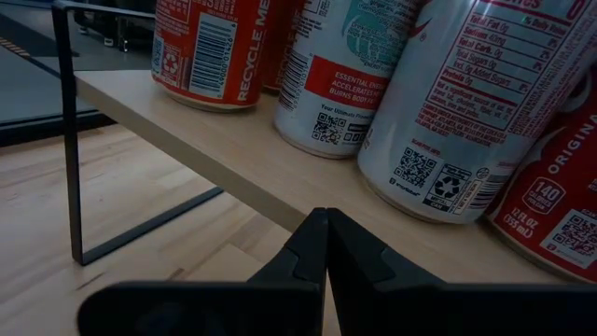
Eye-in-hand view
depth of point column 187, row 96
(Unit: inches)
Close to 6 inches.
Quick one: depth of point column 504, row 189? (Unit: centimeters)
Close to 14 centimeters.
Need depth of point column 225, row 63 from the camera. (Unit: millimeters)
Maybe 154 millimeters.
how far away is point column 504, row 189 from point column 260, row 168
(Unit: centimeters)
Roughly 11 centimeters.
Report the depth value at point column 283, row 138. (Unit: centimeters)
About 17 centimeters.
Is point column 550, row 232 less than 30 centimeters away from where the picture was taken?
yes
